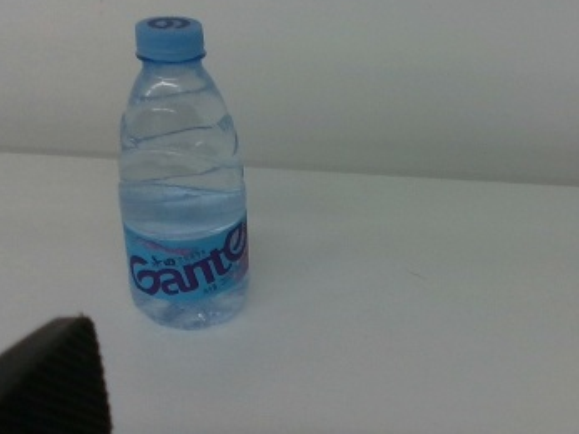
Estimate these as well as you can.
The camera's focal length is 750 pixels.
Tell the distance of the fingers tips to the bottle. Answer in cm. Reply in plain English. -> The fingertips are 29.0 centimeters from the bottle.
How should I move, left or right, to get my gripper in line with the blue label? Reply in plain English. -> Left!
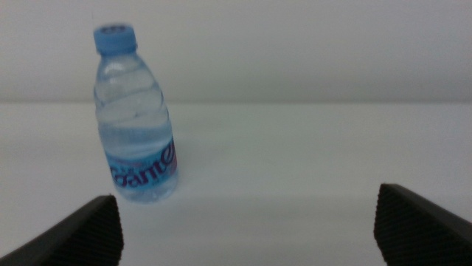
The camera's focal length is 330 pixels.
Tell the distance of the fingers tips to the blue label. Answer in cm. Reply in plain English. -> The fingertips are 22.8 centimeters from the blue label.
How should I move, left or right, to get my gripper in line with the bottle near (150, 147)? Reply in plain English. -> Left!
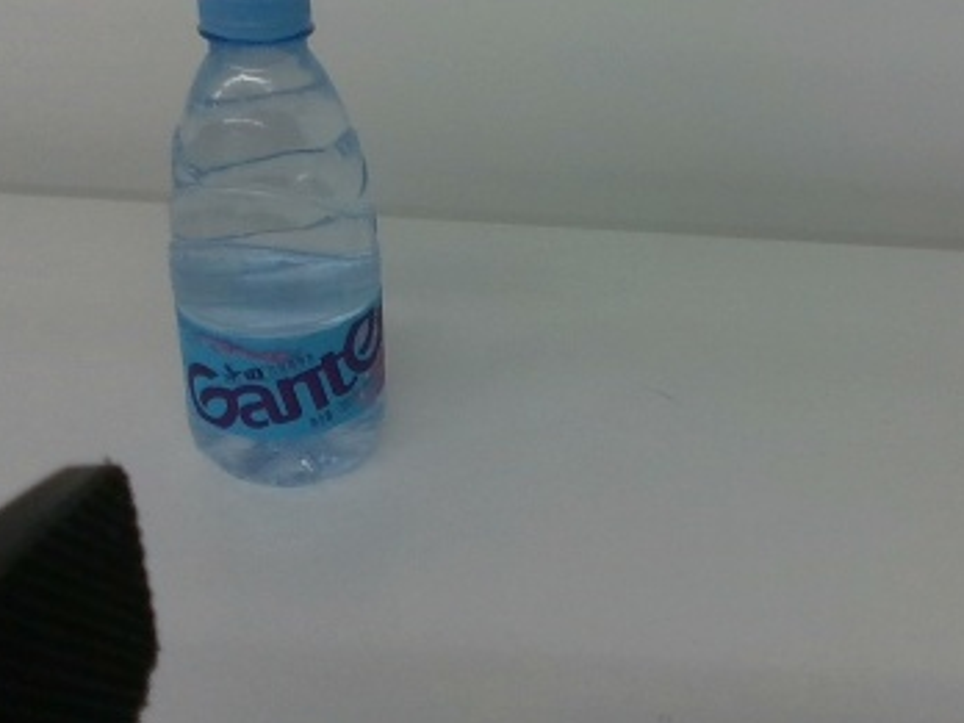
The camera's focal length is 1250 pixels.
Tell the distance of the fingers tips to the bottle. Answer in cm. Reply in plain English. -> The fingertips are 28.9 centimeters from the bottle.
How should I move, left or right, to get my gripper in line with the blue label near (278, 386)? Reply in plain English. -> Left!
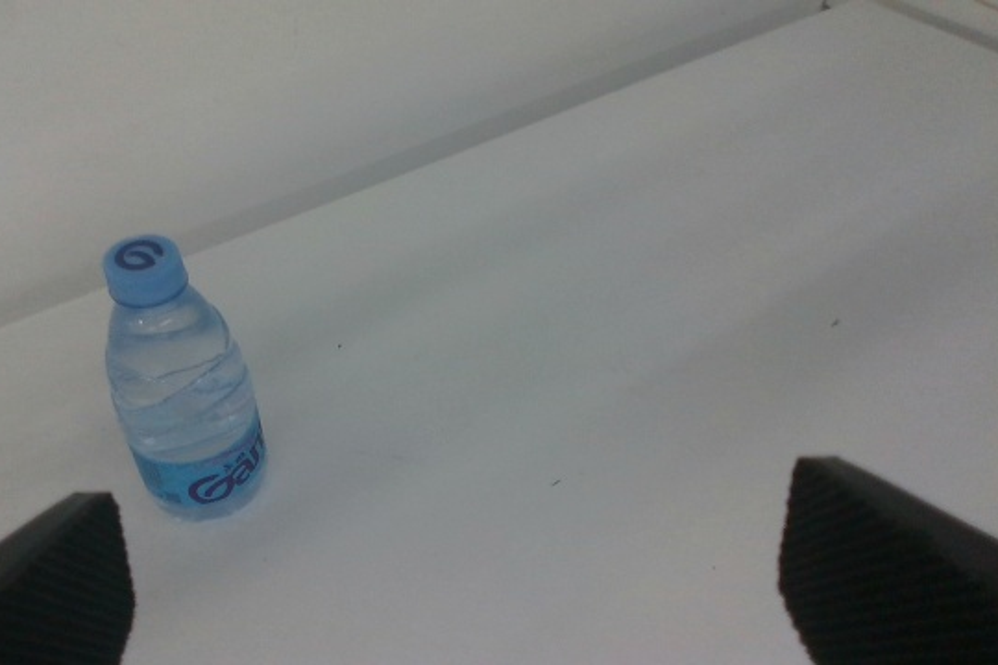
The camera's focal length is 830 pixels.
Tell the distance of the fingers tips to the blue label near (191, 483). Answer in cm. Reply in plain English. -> The fingertips are 33.5 centimeters from the blue label near (191, 483).
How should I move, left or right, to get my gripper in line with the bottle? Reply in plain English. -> Left!
